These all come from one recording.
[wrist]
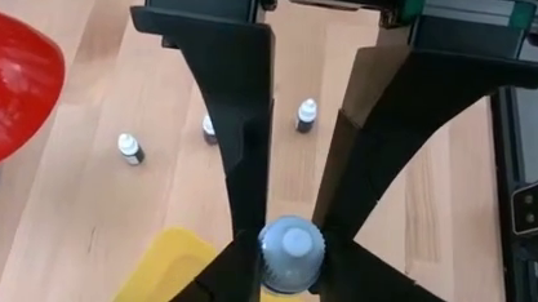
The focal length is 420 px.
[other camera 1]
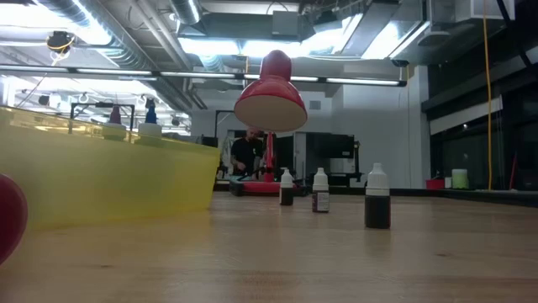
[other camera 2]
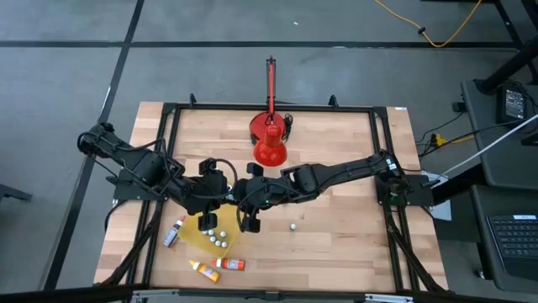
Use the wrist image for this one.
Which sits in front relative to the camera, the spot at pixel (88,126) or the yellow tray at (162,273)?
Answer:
The yellow tray at (162,273)
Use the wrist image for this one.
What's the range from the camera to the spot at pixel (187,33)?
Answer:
0.094 m
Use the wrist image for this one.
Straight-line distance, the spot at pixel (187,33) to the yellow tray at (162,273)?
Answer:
0.329 m
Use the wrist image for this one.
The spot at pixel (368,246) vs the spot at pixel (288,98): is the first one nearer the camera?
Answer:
Yes
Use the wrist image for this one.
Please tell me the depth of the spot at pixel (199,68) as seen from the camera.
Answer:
0.100 m
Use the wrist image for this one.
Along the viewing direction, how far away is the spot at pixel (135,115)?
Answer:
0.448 m
